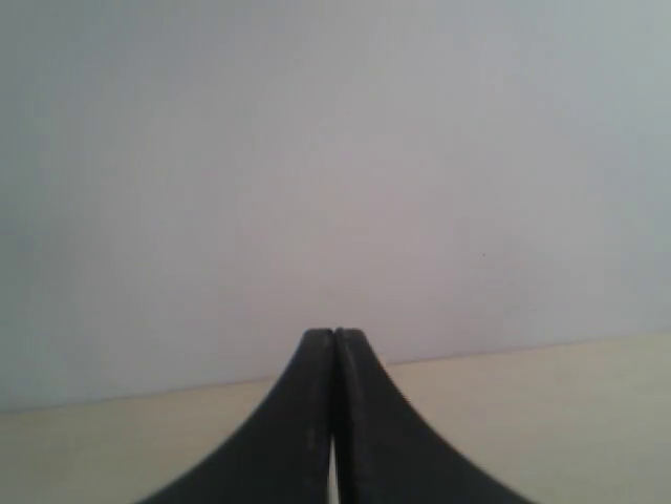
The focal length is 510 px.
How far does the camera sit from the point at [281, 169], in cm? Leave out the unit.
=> 65.3
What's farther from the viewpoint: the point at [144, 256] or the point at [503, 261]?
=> point at [503, 261]
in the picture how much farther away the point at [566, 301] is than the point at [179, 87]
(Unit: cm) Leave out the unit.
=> 20.8
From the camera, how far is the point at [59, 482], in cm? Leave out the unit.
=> 55.1
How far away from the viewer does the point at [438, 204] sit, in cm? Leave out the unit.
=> 71.1
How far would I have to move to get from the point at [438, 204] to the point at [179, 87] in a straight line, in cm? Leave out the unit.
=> 36.5
